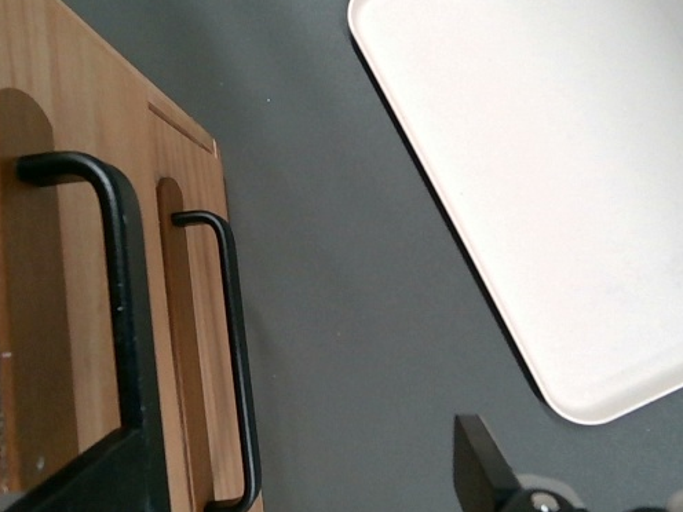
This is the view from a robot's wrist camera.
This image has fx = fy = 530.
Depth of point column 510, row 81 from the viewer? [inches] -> 16.2 in
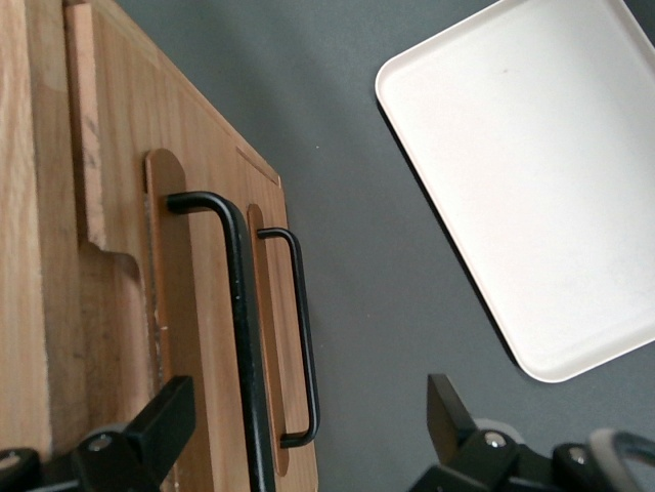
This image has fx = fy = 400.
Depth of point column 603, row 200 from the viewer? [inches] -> 15.9 in
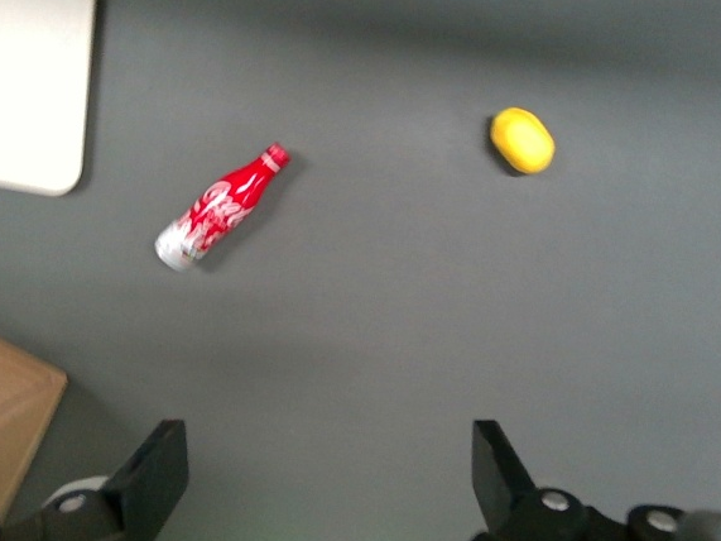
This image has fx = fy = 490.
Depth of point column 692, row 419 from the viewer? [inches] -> 26.2 in
